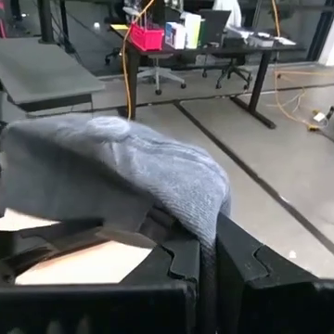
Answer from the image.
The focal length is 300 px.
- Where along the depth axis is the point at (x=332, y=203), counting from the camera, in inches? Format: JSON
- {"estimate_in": 83.1}
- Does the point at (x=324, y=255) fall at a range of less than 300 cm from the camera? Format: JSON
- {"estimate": true}
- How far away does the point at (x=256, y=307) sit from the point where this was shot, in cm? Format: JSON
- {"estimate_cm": 5.4}
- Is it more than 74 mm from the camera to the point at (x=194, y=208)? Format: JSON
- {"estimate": true}
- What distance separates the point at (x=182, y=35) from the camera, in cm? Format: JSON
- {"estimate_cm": 220.6}
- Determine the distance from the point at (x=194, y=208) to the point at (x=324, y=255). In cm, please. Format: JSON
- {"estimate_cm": 192.7}
